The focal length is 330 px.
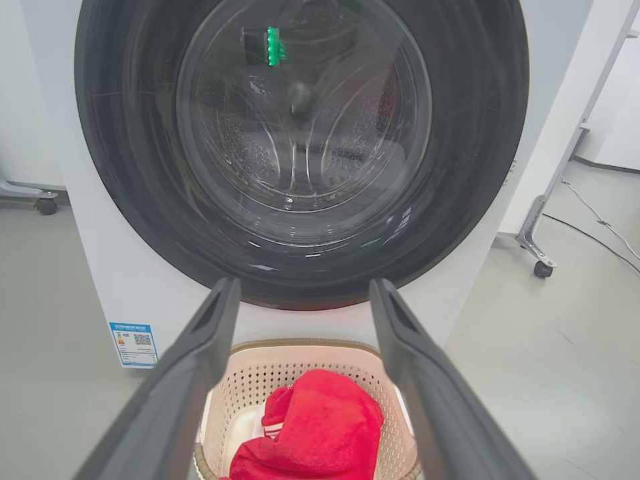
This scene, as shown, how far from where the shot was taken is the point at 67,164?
354 mm

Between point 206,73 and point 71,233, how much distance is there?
2.399 ft

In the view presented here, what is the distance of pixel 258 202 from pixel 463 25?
28.9 centimetres

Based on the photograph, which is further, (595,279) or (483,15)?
(595,279)

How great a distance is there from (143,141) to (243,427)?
41.0 cm

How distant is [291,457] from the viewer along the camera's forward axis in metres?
0.37

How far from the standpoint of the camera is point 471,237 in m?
0.42

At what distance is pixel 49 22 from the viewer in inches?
11.40

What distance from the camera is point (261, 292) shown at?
42.9 centimetres

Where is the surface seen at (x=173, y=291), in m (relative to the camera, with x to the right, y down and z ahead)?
(-0.209, 0.074, 0.457)

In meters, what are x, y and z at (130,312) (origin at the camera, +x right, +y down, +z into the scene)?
(-0.282, 0.108, 0.471)

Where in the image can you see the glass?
[304,113]

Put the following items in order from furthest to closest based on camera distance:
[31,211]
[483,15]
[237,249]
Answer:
[31,211] > [237,249] > [483,15]

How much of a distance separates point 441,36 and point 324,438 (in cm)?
46.4

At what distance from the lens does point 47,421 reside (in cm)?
41.4

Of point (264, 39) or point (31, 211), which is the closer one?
point (264, 39)

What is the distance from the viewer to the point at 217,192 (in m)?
0.41

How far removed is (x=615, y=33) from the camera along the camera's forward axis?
0.79 metres
